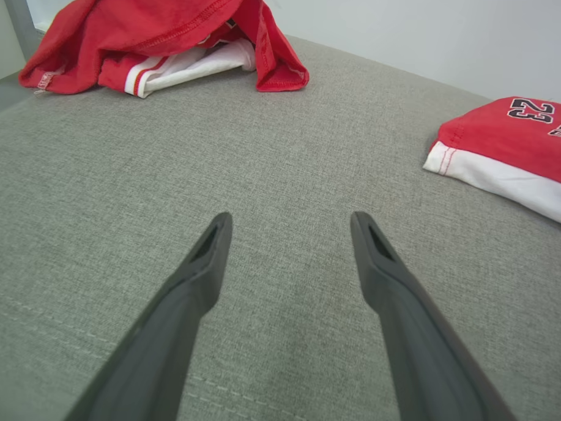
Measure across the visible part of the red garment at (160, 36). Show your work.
Physical span ≈ 20.0 cm
Edges: (43, 37), (283, 35)
Span in the image = √((283 − 43)² + (37 − 35)²) = 240 px
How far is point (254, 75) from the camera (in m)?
0.28
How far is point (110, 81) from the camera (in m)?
0.23
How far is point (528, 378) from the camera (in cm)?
14.4
